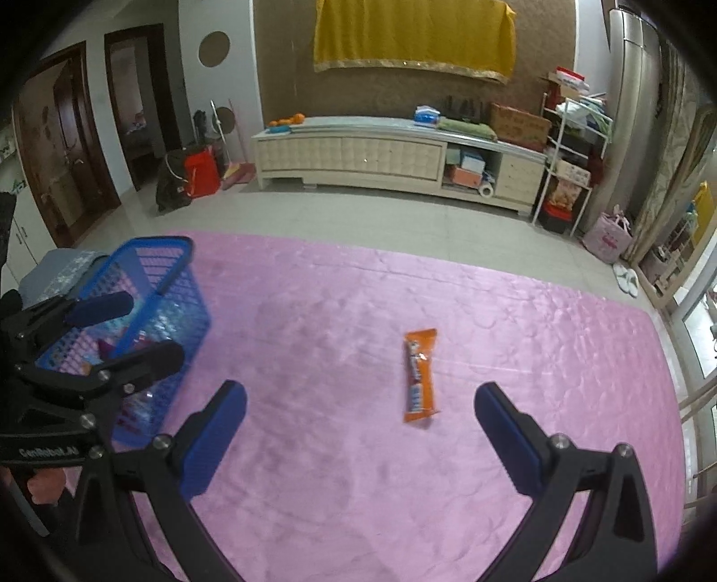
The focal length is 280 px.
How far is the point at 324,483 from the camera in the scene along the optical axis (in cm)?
21.6

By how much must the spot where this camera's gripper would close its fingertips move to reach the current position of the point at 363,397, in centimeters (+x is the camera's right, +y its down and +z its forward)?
(0.3, 6.2, 14.8)

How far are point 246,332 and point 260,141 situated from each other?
56.61 inches

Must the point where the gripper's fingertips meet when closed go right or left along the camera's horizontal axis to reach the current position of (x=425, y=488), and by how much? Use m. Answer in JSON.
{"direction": "right", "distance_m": 0.061}

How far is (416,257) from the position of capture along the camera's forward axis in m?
0.426

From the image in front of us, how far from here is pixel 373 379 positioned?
29.2 centimetres

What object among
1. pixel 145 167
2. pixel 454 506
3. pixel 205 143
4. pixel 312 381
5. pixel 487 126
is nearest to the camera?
pixel 454 506

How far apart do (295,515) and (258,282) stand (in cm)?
31.5

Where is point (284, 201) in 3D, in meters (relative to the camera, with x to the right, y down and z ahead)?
(-0.420, -0.572, 1.413)

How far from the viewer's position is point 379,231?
3.930ft

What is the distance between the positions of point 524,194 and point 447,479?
1513 millimetres

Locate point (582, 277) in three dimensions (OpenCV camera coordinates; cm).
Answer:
(110.1, -12.9, 102.0)

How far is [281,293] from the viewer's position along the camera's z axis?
14.82 inches

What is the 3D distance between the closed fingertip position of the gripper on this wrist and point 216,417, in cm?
7.1

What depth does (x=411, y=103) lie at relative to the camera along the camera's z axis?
127.9 cm

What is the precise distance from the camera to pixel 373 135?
119.9 centimetres

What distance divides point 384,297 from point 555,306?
0.910 feet

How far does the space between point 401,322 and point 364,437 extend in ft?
0.500

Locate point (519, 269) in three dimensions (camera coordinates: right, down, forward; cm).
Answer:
(69.4, -15.0, 104.2)

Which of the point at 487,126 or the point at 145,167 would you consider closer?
the point at 487,126

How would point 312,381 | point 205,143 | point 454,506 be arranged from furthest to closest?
point 205,143
point 312,381
point 454,506

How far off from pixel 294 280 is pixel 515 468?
1.209 ft

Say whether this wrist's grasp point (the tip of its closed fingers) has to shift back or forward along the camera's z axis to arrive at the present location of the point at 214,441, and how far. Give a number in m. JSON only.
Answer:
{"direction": "back", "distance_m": 0.055}

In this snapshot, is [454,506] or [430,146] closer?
[454,506]

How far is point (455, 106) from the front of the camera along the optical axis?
3.930 feet

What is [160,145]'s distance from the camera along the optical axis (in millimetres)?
2209

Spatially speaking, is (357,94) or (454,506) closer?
(454,506)
